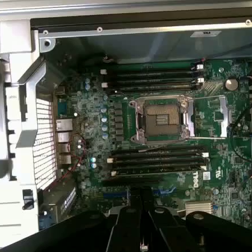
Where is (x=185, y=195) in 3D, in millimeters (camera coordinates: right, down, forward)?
(97, 114, 368)

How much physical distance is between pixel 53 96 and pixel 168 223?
0.279 meters

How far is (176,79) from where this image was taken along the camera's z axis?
361 millimetres

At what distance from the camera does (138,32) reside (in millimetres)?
210

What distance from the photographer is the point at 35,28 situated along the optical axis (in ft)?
0.679

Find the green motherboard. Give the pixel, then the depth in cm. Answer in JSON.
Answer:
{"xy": [87, 133], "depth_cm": 36.1}

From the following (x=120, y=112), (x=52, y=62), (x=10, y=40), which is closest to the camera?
(x=10, y=40)

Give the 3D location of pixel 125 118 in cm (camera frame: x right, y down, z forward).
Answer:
(-0.2, -1.3, 36.2)

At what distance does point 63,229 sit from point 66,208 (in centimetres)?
21.3

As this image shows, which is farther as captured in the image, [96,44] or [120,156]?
[120,156]

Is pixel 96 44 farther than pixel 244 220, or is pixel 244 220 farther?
pixel 244 220

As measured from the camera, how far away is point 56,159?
0.326 metres

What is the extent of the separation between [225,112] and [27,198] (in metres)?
0.268

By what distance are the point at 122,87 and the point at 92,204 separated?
196 millimetres

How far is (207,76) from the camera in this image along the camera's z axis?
36.5 centimetres

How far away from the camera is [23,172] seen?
207mm

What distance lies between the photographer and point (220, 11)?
20.9 cm

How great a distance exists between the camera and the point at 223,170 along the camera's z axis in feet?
1.209
